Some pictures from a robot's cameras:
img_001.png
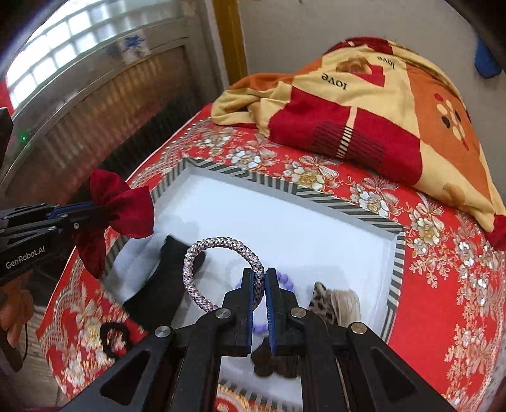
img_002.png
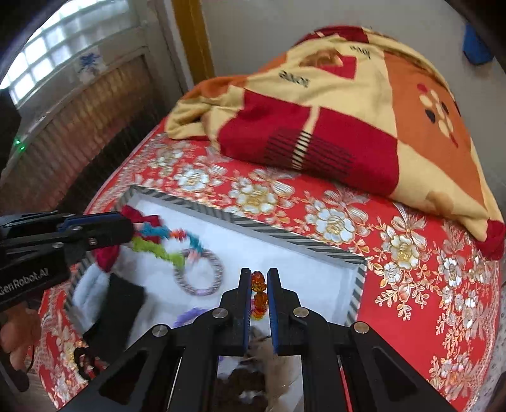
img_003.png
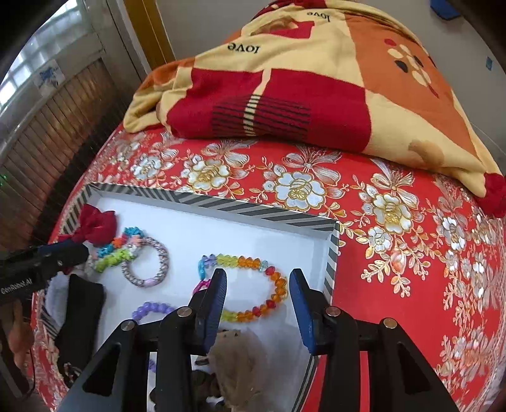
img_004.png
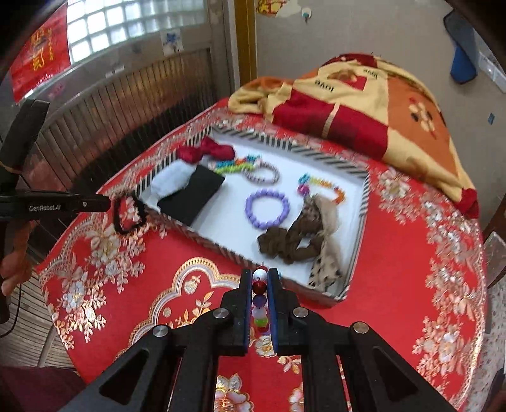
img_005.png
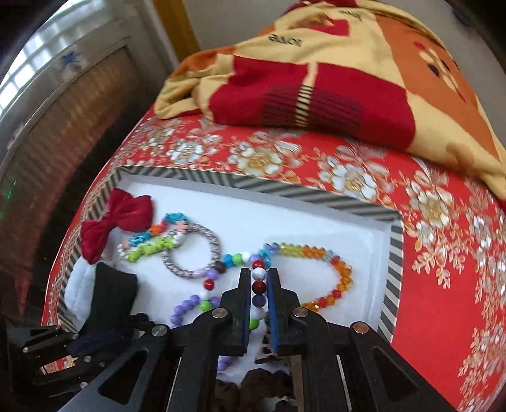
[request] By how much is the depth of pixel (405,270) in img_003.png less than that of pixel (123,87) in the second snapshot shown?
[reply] 18.6 cm
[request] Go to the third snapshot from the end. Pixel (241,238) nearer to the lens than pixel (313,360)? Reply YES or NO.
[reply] NO
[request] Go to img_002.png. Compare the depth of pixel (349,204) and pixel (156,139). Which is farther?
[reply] Pixel (156,139)
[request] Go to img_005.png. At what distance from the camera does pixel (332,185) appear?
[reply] ~18.4 cm
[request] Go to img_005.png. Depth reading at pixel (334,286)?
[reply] ~14.1 cm
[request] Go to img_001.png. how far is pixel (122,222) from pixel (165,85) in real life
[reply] ~47.7 cm
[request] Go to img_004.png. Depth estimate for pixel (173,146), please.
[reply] ~39.7 cm
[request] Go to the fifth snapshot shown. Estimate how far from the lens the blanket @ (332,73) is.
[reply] ~18.2 cm
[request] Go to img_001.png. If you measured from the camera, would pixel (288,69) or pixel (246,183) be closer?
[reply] Pixel (246,183)
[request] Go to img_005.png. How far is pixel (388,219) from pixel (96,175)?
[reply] ~58.3 cm
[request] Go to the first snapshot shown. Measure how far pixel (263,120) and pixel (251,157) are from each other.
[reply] ~7.8 cm
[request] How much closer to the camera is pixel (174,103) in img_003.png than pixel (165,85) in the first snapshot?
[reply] 15.9 cm
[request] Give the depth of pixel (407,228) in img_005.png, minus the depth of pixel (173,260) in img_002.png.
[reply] -6.4 cm
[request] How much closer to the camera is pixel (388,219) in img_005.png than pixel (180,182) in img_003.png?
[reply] 8.7 cm
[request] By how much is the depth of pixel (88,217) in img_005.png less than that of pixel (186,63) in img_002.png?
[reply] 25.6 cm
